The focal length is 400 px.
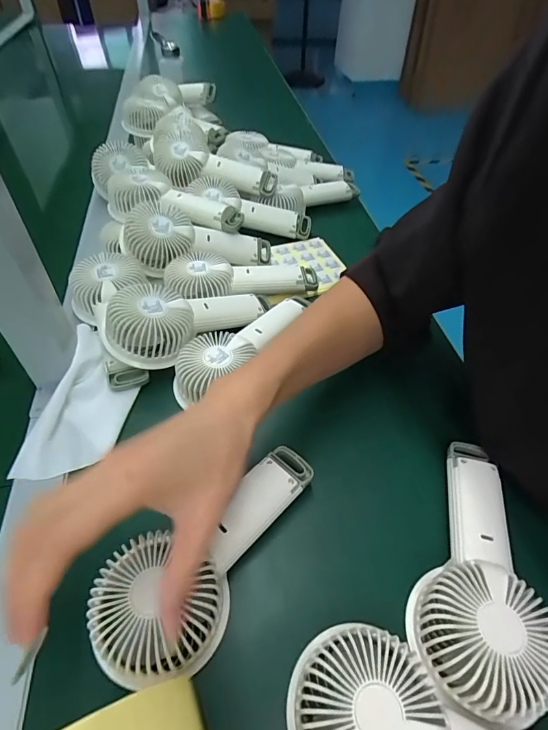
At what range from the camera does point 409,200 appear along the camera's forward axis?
2653mm

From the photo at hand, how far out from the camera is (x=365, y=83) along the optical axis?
7.636ft

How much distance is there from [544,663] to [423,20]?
2.692m

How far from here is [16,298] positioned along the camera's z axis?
330mm

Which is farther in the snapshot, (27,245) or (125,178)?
(125,178)

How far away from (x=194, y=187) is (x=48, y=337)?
0.298 metres

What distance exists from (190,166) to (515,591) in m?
0.601

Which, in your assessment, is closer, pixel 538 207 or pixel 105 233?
pixel 538 207

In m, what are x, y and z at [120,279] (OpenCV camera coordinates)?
(-0.174, -0.097, 0.457)

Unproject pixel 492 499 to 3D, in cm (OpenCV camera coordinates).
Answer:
(16.6, 10.2, 30.7)

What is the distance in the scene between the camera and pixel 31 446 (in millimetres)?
355

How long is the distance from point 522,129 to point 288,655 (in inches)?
16.21

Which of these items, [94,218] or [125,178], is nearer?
[125,178]

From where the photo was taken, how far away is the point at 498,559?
0.276 m

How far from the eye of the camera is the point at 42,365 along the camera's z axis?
38.2cm

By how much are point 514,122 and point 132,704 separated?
34.7 cm

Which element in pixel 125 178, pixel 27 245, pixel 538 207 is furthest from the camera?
pixel 125 178

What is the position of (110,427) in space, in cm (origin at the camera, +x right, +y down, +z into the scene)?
(-15.2, 5.8, 37.5)

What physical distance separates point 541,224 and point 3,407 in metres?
0.505

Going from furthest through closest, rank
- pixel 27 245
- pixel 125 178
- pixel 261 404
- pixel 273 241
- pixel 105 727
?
1. pixel 273 241
2. pixel 125 178
3. pixel 27 245
4. pixel 261 404
5. pixel 105 727

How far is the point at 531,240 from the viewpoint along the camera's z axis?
0.725 ft

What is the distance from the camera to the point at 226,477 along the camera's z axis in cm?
23.9

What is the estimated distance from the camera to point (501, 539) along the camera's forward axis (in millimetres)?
285
